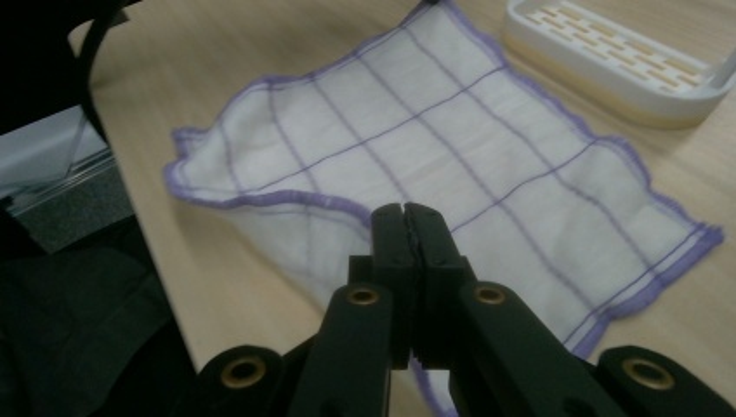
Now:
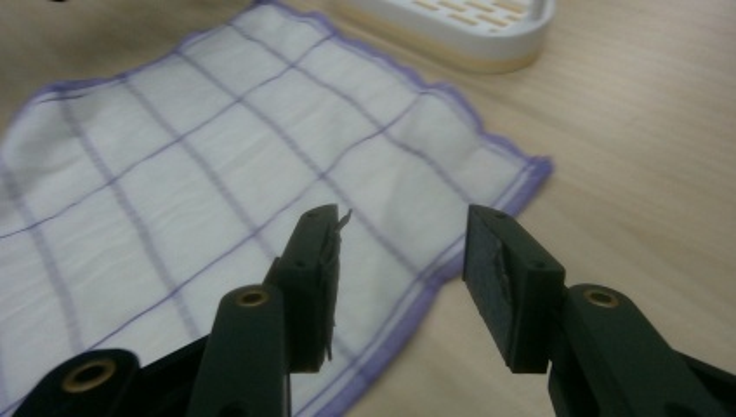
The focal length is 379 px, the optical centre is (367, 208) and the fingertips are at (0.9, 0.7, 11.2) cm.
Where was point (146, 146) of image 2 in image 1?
[334, 144]
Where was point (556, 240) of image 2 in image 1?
[724, 305]
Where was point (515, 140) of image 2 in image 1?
[683, 202]
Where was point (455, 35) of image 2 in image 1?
[626, 87]
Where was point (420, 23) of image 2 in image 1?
[590, 69]
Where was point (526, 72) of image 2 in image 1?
[692, 132]
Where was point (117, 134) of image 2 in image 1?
[307, 128]
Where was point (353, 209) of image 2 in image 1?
[528, 238]
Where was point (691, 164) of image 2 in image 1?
out of view
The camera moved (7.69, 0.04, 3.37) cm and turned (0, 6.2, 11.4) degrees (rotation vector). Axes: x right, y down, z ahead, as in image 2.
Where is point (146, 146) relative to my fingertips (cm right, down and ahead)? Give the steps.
Match in image 1: (334, 144)
Lens distortion: small
Corrected for the turn = (334, 144) rotated by (0, -6.2, -11.4) degrees = (280, 155)
Disparity in x = 280 − 146 = 134 px
Pixels from centre = 280 − 367 = -87 px
Depth = (focal length × move right − pixels from centre × move ahead) ÷ disparity = (379 × 7.69 − (-87) × 3.37) ÷ 134 = (2914.51 − (-293.19)) ÷ 134 = 3207.7 ÷ 134 = 23.9 cm
Right of the camera = (x − centre x) × depth ÷ focal length = (146 − 367) × 23.9 ÷ 379 = -13.9 cm
Down from the camera = (y − centre y) × depth ÷ focal length = (146 − 208) × 23.9 ÷ 379 = -3.9 cm
Offset = (right, down, depth) − fingertips = (-13.9, -3.9, 23.9) − (0.9, 0.7, 11.2) = (-14.8, -4.6, 12.7) cm
Between the fingers? no
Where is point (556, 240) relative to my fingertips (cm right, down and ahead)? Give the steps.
Match in image 1: (724, 305)
Lens distortion: small
Corrected for the turn = (724, 305) rotated by (0, -6.2, -11.4) degrees = (664, 234)
Disparity in x = 664 − 556 = 108 px
Pixels from centre = 664 − 367 = 297 px
Depth = (focal length × move right − pixels from centre × move ahead) ÷ disparity = (379 × 7.69 − 297 × 3.37) ÷ 108 = (2914.51 − 1000.89) ÷ 108 = 1913.62 ÷ 108 = 17.7 cm
Right of the camera = (x − centre x) × depth ÷ focal length = (556 − 367) × 17.7 ÷ 379 = 8.8 cm
Down from the camera = (y − centre y) × depth ÷ focal length = (240 − 208) × 17.7 ÷ 379 = 1.5 cm
Offset = (right, down, depth) − fingertips = (8.8, 1.5, 17.7) − (0.9, 0.7, 11.2) = (7.9, 0.8, 6.5) cm
Between the fingers? no
